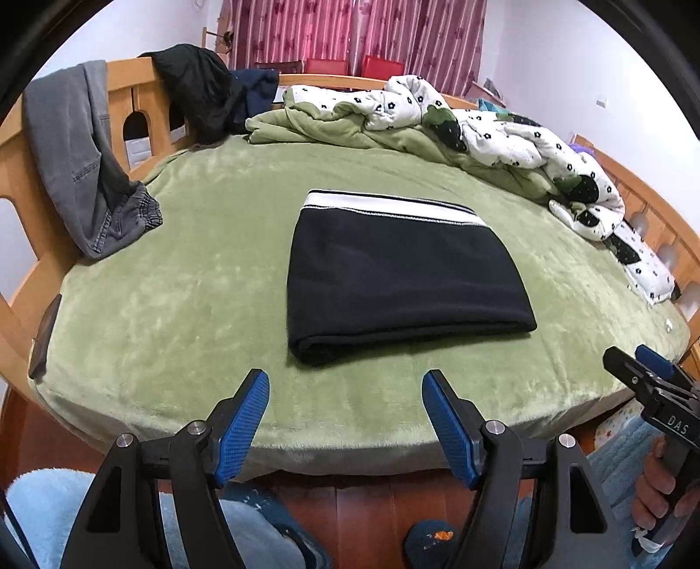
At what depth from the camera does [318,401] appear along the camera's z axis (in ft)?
0.79

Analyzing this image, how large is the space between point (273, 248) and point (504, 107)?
8.039 ft

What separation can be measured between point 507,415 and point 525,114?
2.40m

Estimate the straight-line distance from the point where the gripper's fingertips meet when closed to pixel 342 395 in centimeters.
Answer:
12.7

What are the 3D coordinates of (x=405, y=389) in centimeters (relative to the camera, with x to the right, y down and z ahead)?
(6.1, 8.6, 25.9)

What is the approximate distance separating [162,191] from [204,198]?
16.5 cm

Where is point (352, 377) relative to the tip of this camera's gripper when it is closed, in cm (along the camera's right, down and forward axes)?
(0.7, 3.6, 13.0)

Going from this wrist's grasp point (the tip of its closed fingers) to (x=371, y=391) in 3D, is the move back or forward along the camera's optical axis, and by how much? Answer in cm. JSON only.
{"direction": "forward", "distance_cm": 12.3}

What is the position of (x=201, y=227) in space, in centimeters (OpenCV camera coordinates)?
(-25.3, -13.5, 41.2)

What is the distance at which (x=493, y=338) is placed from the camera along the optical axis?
312mm

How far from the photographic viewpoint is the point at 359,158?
2.366ft

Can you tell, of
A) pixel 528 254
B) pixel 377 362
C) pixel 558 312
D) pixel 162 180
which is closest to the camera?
pixel 377 362

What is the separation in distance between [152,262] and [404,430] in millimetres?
414

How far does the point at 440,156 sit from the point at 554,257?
532mm

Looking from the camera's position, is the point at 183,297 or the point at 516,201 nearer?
the point at 183,297

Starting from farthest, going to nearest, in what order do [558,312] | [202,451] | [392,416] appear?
[558,312] > [392,416] > [202,451]

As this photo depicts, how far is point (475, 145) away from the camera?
714 millimetres

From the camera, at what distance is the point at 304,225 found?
1.229 ft

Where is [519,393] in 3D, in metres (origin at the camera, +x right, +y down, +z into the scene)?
(0.211, 0.107, 0.264)

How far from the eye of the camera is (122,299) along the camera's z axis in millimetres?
277

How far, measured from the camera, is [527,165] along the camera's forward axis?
2.213 ft

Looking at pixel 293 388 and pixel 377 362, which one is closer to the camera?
pixel 293 388

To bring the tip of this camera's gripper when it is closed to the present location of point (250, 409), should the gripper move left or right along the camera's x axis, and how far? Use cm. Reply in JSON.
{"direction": "left", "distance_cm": 3.5}

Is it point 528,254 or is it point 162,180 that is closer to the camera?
point 528,254

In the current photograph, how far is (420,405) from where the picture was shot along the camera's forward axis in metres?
0.25

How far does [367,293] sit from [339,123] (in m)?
0.76

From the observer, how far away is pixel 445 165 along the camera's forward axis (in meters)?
0.81
